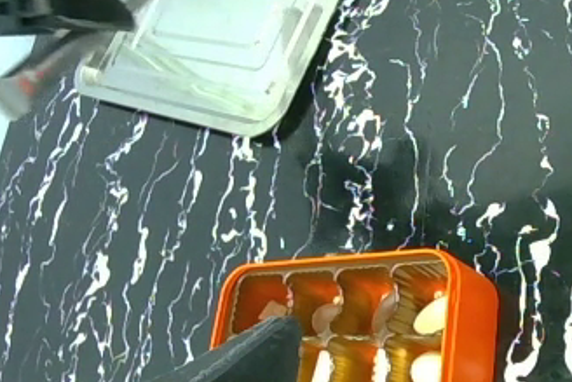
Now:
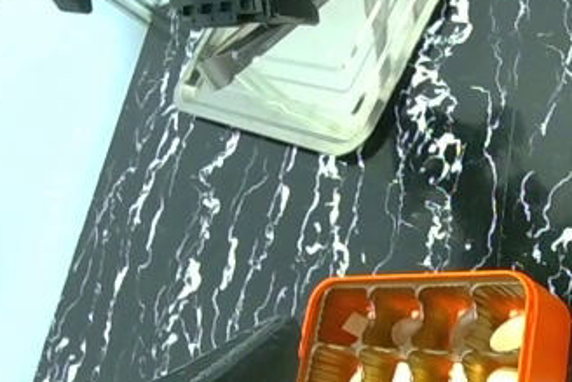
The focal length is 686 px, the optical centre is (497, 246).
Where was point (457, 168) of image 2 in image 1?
[377, 145]
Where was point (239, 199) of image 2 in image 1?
[149, 187]
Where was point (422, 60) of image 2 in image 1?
[338, 33]
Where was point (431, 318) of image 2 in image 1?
[352, 302]
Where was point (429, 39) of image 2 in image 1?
[345, 11]
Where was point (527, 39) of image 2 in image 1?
[446, 9]
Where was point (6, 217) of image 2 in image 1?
out of view
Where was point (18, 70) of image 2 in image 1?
out of view
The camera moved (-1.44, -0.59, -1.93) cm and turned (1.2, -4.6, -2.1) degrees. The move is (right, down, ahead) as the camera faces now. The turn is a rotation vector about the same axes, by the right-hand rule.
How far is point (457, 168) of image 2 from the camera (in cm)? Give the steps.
Same point in image 1: (377, 145)
Lens distortion: small
With the camera's turn undone = (377, 145) rotated by (-1.2, 4.6, 2.1) degrees = (437, 157)
Disparity in x = 437 - 457 = -20 px
Pixels from centre = 437 - 497 = -60 px
Depth = (focal length * move right - pixels from centre * move ahead) / disparity = (686 * (-1.44) - (-60) * (-1.93)) / (-20) = (-987.84 - 115.8) / (-20) = -1103.64 / (-20) = 55.2 cm
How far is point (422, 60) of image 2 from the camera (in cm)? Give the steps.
Same point in image 1: (338, 33)
Lens distortion: small
With the camera's turn undone = (338, 33) rotated by (-1.2, 4.6, 2.1) degrees = (403, 47)
Disparity in x = 403 - 422 = -19 px
Pixels from centre = 403 - 497 = -94 px
Depth = (focal length * move right - pixels from centre * move ahead) / disparity = (686 * (-1.44) - (-94) * (-1.93)) / (-19) = (-987.84 - 181.42) / (-19) = -1169.26 / (-19) = 61.5 cm
